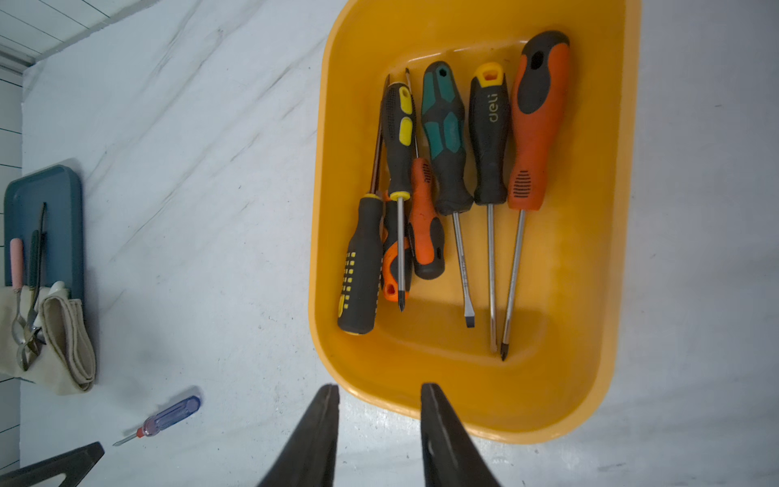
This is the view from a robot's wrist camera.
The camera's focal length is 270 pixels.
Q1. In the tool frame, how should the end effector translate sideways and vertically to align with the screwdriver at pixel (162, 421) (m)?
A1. The gripper should go 0.247 m left and 0.216 m down.

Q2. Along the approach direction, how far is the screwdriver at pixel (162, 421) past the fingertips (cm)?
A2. 12.6 cm from the fingertips.

